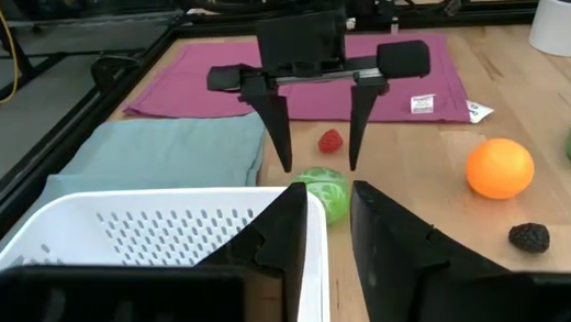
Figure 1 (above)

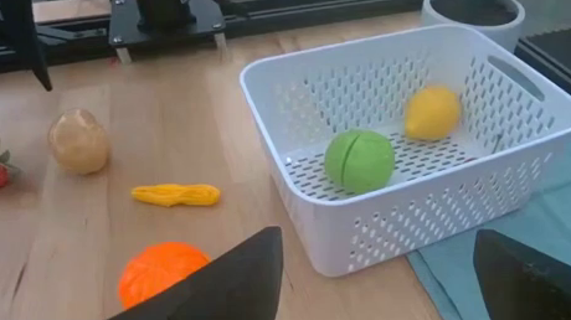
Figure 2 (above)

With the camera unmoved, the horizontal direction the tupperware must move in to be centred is left.
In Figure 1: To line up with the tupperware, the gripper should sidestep left.
